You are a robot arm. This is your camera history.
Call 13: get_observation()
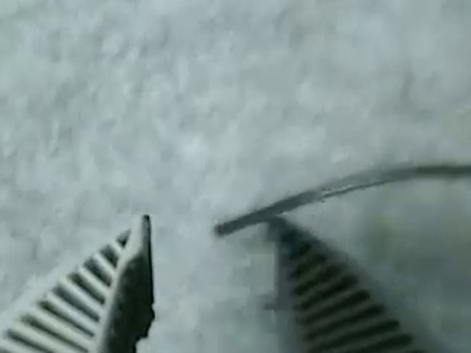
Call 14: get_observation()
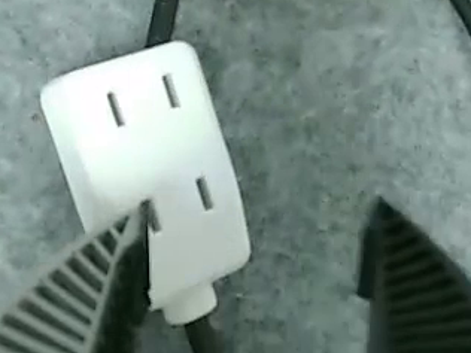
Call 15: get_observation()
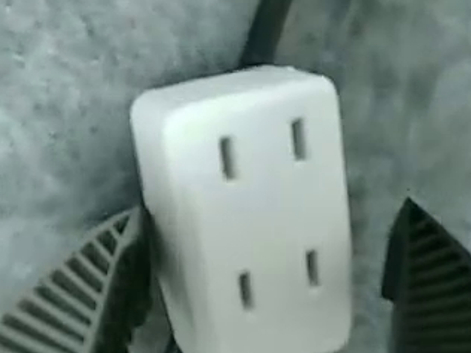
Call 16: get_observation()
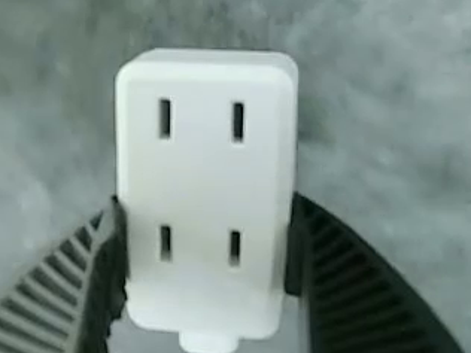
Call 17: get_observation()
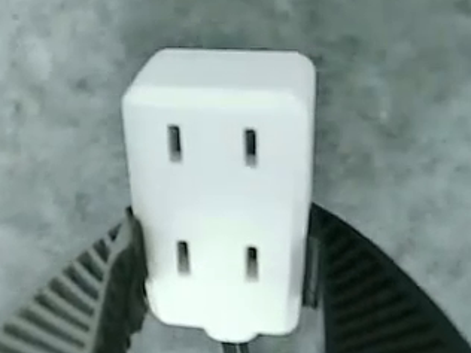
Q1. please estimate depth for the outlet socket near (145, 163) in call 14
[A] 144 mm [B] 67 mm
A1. A

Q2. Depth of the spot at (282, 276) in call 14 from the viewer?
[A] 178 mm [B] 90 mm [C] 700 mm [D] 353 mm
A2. A

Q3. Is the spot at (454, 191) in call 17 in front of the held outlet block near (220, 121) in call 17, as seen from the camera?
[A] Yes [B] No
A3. B

